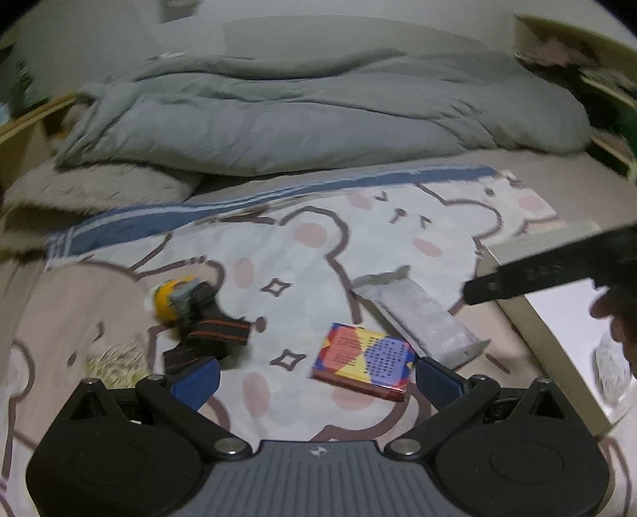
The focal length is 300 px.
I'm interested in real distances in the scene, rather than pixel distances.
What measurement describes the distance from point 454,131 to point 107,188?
822mm

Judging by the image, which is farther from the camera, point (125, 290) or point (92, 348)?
point (125, 290)

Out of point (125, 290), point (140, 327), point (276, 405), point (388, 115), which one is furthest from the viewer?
point (388, 115)

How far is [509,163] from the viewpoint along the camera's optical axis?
0.671 metres

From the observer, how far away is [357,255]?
396 mm

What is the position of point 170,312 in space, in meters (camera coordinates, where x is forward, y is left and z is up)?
(0.310, 0.167, -0.026)

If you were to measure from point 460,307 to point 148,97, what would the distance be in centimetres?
71.2

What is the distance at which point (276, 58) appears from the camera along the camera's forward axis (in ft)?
2.707

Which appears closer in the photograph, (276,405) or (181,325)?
(276,405)

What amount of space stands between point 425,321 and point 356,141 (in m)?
0.474

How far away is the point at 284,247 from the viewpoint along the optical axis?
0.407 m

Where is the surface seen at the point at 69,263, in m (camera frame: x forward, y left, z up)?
(0.380, 0.430, 0.046)

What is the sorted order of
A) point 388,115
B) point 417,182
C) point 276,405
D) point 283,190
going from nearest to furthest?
1. point 276,405
2. point 417,182
3. point 283,190
4. point 388,115

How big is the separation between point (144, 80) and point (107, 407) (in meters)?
0.836

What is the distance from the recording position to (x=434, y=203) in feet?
1.537

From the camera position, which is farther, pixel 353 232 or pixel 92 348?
pixel 353 232

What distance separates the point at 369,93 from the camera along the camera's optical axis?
24.45 inches

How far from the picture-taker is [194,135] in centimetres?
48.7

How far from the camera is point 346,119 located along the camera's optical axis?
23.55 inches

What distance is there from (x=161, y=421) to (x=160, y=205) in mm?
501

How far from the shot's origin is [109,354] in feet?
0.879

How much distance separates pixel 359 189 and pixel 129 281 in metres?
0.389

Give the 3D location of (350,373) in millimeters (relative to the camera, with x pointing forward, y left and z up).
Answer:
(268, -30, -77)
